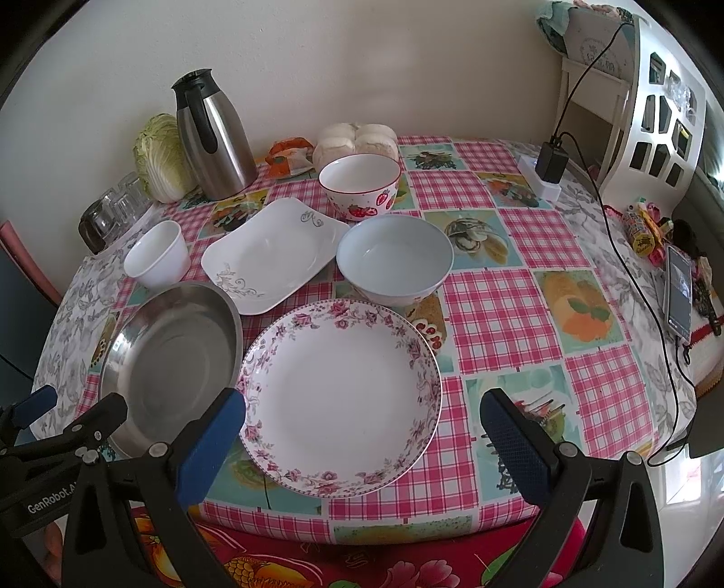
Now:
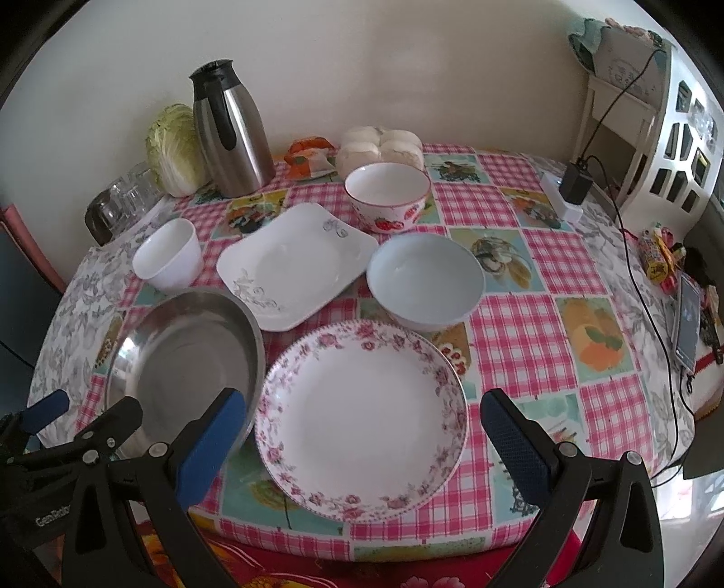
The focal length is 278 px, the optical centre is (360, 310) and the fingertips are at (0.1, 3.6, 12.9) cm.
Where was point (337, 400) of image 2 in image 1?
[313, 378]
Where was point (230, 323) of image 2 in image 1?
[213, 312]
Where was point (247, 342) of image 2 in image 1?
[229, 330]
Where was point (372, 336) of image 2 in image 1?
[345, 314]
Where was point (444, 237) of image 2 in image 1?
[416, 218]
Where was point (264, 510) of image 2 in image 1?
[244, 490]
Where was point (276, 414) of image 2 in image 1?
[255, 393]
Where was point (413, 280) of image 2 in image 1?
[384, 259]
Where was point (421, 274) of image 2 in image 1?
[391, 253]
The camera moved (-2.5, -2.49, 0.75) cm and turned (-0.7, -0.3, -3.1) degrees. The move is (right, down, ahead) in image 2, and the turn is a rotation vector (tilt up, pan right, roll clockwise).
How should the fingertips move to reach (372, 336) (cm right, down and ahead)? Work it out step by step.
Match in image 1: (345, 314)
Lens distortion: small
Corrected for the turn = (345, 314) rotated by (0.7, 0.3, 3.1) degrees = (346, 310)
Disparity in x = 346 − 372 = -26 px
Pixels from centre = 346 − 360 = -14 px
Depth = (focal length × move right − pixels from centre × move ahead) ÷ disparity = (278 × (-2.5) − (-14) × 0.75) ÷ (-26) = (-695 − (-10.5)) ÷ (-26) = -684.5 ÷ (-26) = 26.3 cm
Right of the camera = (x − centre x) × depth ÷ focal length = (372 − 360) × 26.3 ÷ 278 = 1.1 cm
Down from the camera = (y − centre y) × depth ÷ focal length = (336 − 310) × 26.3 ÷ 278 = 2.5 cm
Offset = (right, down, depth) − fingertips = (1.1, 2.5, 26.3) − (0.1, 3.6, 12.9) = (1.0, -1.1, 13.4) cm
Between the fingers? no
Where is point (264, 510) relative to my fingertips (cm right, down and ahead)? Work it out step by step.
Match in image 1: (244, 490)
Lens distortion: too large to triangulate
Estimated depth ≈ 18.9 cm
Right of the camera ≈ -8.6 cm
Down from the camera ≈ 17.8 cm
Offset = (right, down, depth) − fingertips = (-8.6, 17.8, 18.9) − (0.1, 3.6, 12.9) = (-8.7, 14.2, 6.0) cm
Between the fingers? no
